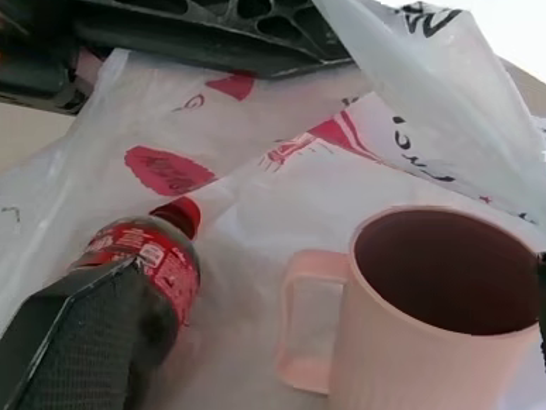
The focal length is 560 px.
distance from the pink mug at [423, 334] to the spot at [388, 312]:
1.3 cm
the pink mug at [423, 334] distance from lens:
17.6 cm
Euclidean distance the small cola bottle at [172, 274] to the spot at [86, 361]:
17.4 cm
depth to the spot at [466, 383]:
18.4 cm
